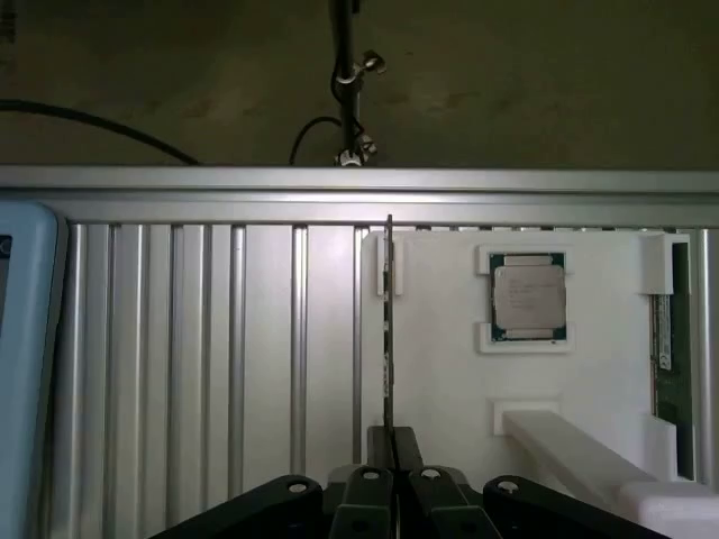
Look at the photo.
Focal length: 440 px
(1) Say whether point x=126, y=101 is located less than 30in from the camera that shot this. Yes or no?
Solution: No
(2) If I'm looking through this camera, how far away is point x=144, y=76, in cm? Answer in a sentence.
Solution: Seen from the camera, point x=144, y=76 lies at a depth of 115.2cm.
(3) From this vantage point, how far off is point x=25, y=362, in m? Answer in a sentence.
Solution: Point x=25, y=362 is at a depth of 0.248m.
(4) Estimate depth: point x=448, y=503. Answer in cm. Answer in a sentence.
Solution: Point x=448, y=503 is at a depth of 9.3cm.
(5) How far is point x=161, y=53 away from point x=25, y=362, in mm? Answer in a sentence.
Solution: The estimated distance from point x=25, y=362 to point x=161, y=53 is 1158mm.
